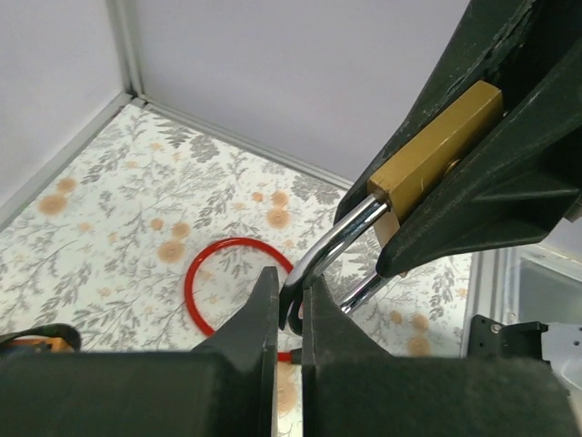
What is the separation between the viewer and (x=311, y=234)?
66.8 cm

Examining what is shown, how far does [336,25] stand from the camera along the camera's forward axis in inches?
22.59

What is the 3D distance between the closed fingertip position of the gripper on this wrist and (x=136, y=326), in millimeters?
455

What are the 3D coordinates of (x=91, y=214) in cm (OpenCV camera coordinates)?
(-31.0, -0.6, 61.3)

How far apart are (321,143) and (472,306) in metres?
0.393

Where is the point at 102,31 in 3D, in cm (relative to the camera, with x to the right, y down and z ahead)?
(-32.0, -31.7, 66.9)

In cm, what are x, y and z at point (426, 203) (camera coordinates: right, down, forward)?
(4.4, -0.5, 12.5)

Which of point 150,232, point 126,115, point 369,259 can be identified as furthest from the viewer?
point 126,115

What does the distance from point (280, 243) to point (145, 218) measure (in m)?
0.219

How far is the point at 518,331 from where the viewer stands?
481 millimetres

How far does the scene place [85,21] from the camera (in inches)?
24.59

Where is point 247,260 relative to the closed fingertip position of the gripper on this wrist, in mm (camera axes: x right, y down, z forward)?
(-69, 46, 469)

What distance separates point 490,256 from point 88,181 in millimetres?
715

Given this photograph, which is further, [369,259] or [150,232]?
[369,259]

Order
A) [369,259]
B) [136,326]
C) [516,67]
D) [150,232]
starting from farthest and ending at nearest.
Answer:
[369,259]
[150,232]
[136,326]
[516,67]

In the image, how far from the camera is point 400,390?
0.105 ft

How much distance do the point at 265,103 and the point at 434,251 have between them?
63.8 centimetres

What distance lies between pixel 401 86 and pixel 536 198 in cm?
50.8

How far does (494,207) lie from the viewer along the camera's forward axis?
137mm

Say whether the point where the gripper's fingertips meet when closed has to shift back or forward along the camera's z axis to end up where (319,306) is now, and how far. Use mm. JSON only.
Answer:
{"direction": "back", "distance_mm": 49}

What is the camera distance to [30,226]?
584 mm

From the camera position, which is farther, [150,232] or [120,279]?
[150,232]

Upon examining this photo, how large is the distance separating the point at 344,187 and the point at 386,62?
0.238 m

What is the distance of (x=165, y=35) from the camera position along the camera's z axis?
2.274ft

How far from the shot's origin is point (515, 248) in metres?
0.730

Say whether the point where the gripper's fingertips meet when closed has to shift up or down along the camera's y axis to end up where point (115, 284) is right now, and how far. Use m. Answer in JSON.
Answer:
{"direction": "down", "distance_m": 0.073}
